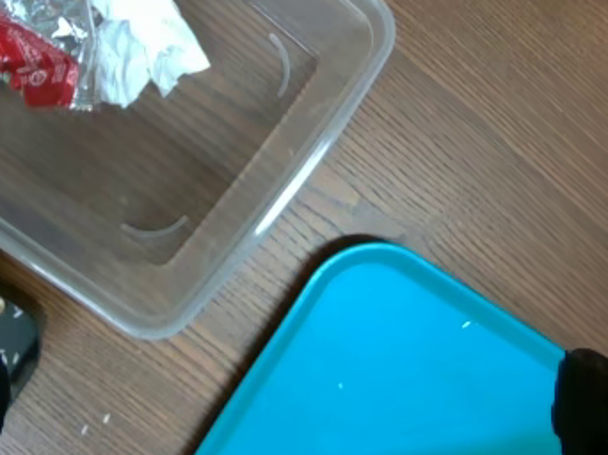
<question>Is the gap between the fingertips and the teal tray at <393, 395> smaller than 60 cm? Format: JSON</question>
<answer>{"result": true}</answer>
